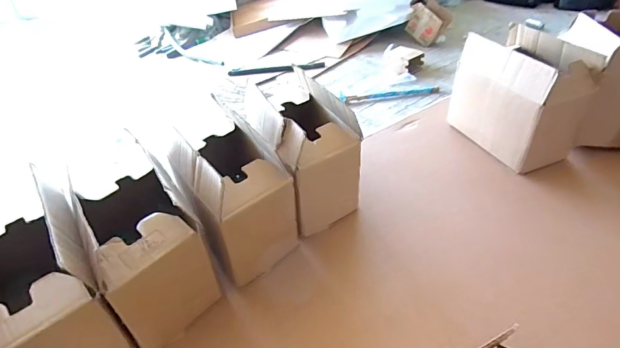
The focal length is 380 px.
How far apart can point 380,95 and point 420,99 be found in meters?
0.265

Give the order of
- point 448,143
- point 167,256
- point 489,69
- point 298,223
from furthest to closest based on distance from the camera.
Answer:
point 448,143
point 489,69
point 298,223
point 167,256

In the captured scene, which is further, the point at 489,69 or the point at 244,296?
the point at 489,69

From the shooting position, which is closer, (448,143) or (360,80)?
(448,143)

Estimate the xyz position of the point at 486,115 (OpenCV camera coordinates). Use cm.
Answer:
(37.7, -12.6, 81.7)

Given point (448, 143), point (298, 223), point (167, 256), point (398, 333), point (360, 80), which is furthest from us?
point (360, 80)

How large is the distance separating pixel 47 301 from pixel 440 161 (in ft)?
2.341

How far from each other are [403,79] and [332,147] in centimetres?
233.3

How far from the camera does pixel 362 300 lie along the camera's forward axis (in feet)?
2.057

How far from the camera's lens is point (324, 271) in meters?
0.652

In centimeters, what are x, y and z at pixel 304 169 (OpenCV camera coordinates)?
(-0.9, -0.7, 59.4)

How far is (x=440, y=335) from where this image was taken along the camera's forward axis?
58.6cm

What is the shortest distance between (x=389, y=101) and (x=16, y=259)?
225.1cm

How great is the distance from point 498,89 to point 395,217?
1.102ft

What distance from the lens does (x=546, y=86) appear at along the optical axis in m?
0.674

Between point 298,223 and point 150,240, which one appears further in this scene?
point 298,223

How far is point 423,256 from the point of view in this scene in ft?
2.193

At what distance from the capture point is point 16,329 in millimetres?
406

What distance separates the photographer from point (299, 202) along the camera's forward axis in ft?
2.081

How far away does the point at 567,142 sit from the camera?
2.605 feet

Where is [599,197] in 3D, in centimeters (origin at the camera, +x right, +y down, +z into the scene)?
(53.5, 4.3, 70.7)

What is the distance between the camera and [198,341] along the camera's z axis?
580mm

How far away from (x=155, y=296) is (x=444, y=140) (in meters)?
0.675
